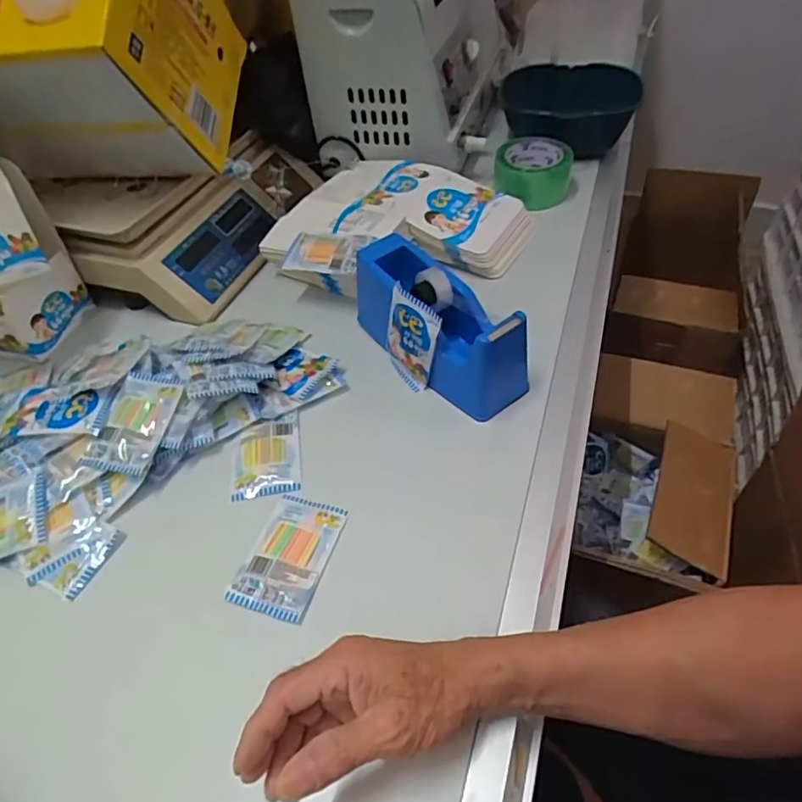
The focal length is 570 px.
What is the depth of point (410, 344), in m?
0.55
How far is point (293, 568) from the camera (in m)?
0.45
